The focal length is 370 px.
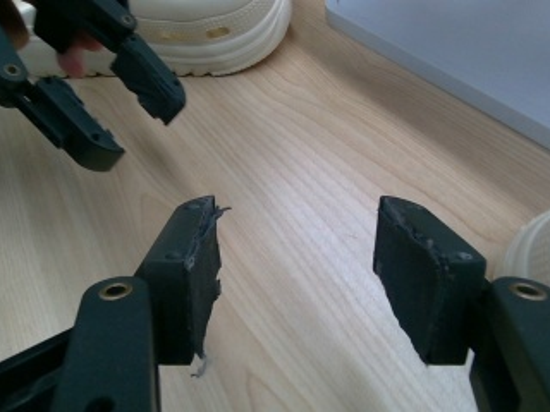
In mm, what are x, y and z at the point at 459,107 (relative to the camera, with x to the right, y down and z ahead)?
(111, -60, 226)

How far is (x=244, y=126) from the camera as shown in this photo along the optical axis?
0.820 ft

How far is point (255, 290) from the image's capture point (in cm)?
18.7

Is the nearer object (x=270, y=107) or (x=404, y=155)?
(x=404, y=155)

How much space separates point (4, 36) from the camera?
0.138 metres

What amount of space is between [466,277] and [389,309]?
105mm

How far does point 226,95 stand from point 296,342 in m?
0.180

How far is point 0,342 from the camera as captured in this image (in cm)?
19.7

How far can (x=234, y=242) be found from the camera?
0.203 metres

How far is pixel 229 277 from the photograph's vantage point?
193 millimetres

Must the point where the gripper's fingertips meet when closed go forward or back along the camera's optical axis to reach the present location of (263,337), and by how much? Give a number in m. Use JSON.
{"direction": "forward", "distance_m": 0.061}

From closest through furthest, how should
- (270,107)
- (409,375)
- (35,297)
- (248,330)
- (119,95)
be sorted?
(409,375) → (248,330) → (35,297) → (270,107) → (119,95)

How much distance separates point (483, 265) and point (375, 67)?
21.6 cm

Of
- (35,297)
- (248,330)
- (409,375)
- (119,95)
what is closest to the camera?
(409,375)

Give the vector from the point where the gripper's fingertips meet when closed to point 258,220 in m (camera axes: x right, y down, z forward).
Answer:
(-0.016, 0.002, 0.096)

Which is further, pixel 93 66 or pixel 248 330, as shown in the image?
pixel 93 66

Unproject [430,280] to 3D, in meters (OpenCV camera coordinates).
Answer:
(0.031, 0.015, 0.075)

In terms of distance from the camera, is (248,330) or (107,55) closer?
(248,330)

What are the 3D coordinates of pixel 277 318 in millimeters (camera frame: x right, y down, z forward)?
(1, 53, 177)

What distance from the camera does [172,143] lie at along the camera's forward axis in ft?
0.833

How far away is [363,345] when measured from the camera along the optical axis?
0.164 m

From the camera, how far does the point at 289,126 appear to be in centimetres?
24.2

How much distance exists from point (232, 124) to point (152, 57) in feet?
0.273

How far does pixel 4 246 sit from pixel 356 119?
238 millimetres

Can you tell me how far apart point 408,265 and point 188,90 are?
24.2 centimetres

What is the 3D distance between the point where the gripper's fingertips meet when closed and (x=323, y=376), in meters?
0.083

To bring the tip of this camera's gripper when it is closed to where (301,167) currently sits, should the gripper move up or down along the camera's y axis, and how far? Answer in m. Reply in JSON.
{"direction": "up", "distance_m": 0.029}
